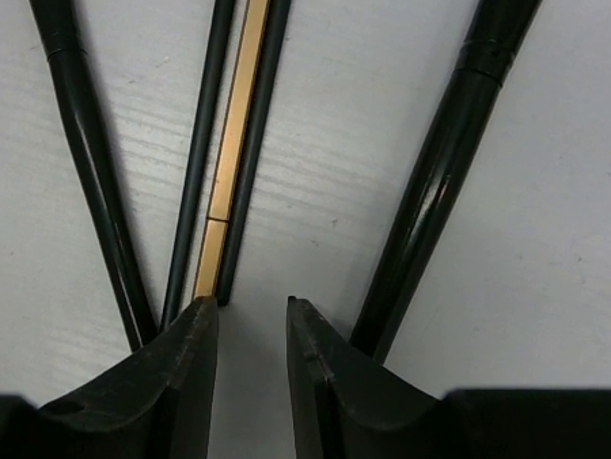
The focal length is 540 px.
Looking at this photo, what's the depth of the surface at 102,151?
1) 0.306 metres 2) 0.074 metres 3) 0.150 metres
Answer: 3
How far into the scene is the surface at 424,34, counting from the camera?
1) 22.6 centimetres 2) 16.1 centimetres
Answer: 2
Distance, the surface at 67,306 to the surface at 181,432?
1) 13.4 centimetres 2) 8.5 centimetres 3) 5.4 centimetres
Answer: 2
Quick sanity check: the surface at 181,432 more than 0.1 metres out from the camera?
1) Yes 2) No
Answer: 2
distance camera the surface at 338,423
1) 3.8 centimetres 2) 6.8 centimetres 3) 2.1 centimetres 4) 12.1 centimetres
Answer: 2
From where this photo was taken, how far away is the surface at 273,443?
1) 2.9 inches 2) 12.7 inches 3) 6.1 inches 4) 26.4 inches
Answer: 3
